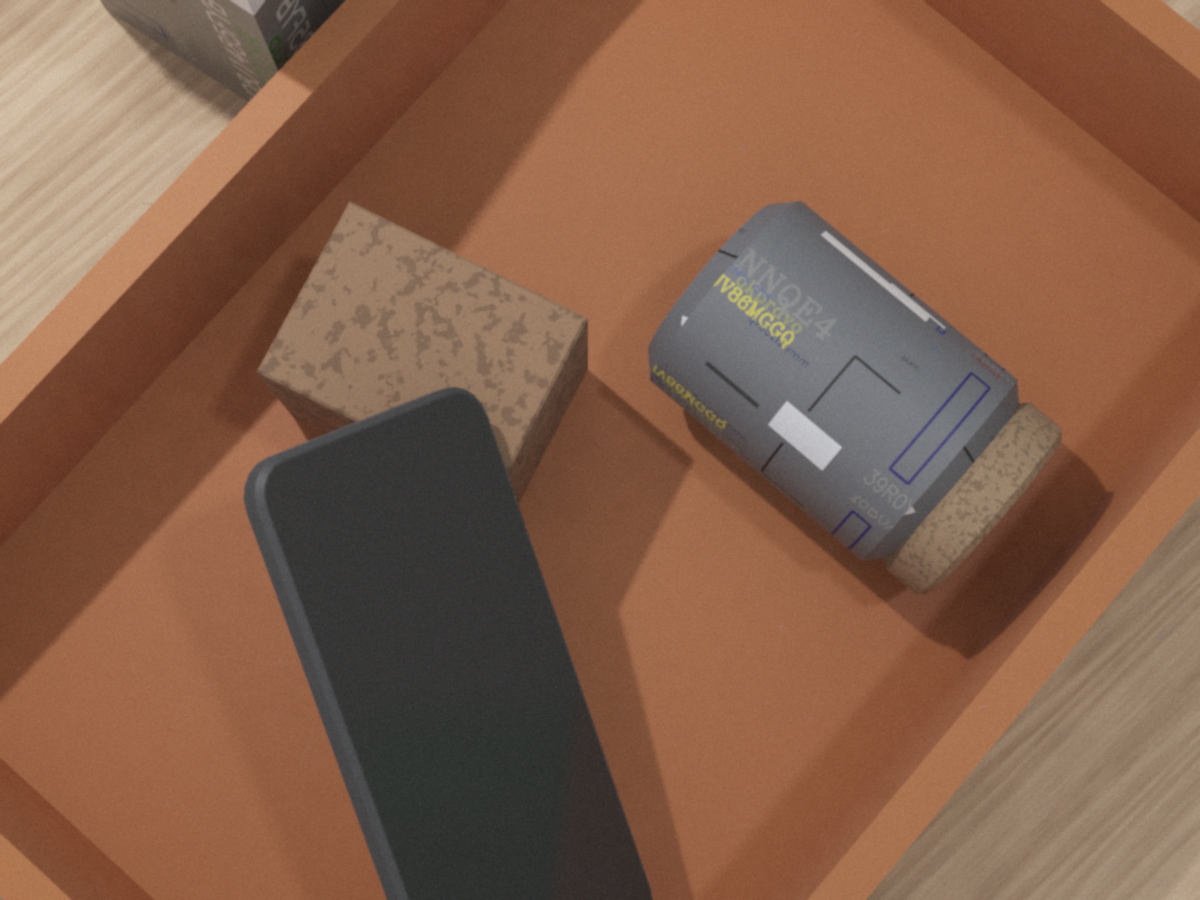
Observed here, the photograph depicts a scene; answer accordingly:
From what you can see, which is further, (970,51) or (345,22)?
(970,51)

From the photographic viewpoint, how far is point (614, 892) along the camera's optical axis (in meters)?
0.50

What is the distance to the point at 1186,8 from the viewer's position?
1.972 ft

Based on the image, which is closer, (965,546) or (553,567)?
(965,546)

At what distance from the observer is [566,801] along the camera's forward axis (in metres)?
0.50

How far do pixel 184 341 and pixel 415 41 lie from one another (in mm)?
113

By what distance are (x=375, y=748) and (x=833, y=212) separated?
23.0cm

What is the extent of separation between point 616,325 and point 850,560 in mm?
100

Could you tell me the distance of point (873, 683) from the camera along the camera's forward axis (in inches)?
22.09

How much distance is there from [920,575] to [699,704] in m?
0.08

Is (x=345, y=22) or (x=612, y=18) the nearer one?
(x=345, y=22)

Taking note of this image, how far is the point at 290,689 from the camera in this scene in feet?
1.84

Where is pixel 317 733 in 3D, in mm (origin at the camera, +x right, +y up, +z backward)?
(-83, -83, -558)

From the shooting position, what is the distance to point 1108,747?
561 mm

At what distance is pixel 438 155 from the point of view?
1.930ft

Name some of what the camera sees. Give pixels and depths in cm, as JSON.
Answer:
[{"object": "box", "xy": [425, 339], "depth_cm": 51.1}]

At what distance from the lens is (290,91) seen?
0.52 metres

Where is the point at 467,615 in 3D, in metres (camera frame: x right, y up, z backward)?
(-0.034, -0.042, -0.483)
